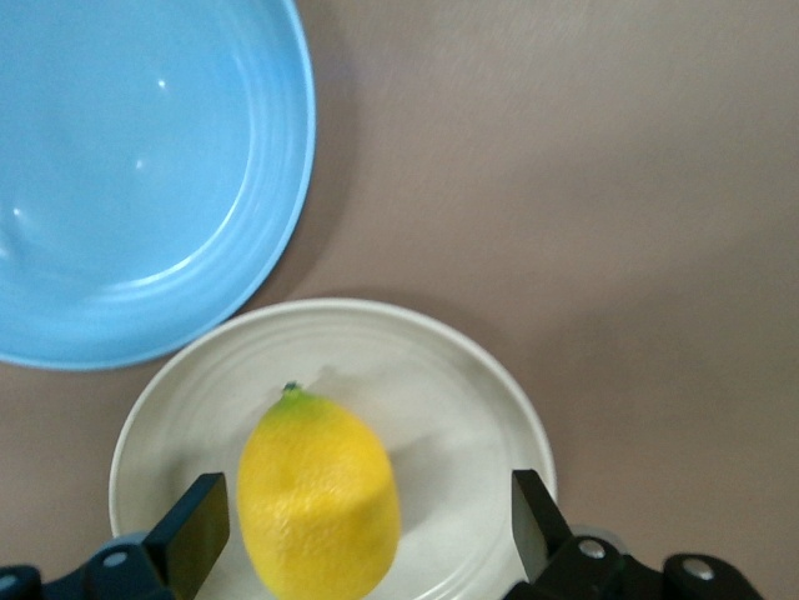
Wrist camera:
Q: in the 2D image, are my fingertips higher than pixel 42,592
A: yes
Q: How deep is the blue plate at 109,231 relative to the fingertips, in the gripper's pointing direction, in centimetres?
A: 5
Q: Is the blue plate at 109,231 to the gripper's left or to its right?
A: left
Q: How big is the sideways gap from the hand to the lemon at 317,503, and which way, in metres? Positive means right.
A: -0.02
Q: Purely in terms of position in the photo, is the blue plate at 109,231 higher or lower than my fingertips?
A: higher
